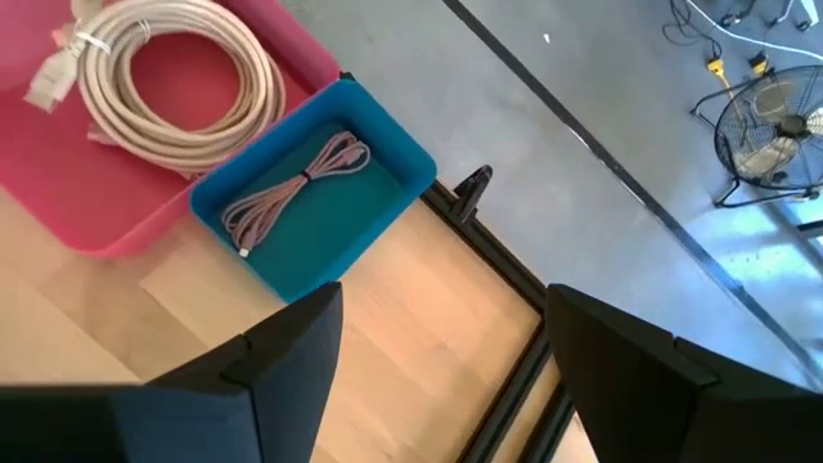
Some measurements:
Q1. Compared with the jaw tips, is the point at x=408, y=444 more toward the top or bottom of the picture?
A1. Bottom.

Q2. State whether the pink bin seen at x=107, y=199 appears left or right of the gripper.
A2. Left.

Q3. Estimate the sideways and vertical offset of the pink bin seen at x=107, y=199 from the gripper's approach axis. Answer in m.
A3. Left by 0.262 m; down by 0.041 m.

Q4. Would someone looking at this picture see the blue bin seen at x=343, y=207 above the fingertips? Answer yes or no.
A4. Yes.

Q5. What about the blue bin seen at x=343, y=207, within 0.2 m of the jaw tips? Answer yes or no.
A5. No.

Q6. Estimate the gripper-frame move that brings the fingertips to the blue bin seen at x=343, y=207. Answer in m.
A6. Left by 0.077 m; down by 0.069 m; forward by 0.302 m.

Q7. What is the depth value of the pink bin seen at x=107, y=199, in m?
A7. 0.343 m.

